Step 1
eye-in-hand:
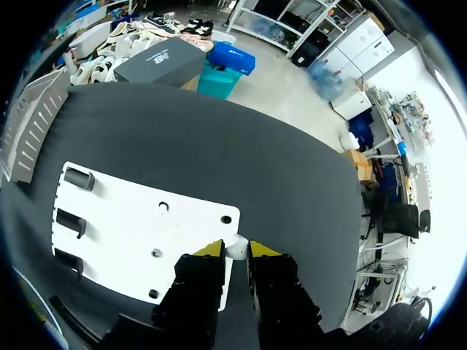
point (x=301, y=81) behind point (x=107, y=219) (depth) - 168 cm.
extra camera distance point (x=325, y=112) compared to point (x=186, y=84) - 124 cm.
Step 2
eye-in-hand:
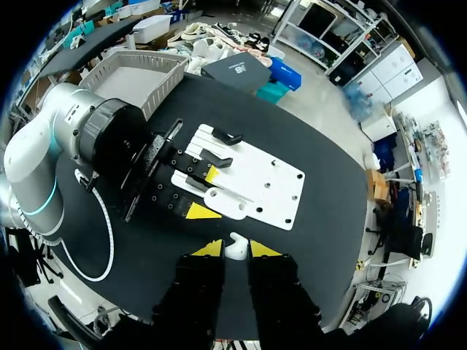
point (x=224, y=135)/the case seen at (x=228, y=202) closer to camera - The case seen at (x=228, y=202).
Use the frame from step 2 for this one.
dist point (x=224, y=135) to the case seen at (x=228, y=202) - 21 cm.
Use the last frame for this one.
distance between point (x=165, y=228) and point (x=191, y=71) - 76 cm.
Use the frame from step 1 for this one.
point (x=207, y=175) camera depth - 21 cm.
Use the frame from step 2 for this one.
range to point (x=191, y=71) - 62 cm.
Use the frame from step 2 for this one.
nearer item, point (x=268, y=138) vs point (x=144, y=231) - Point (x=144, y=231).
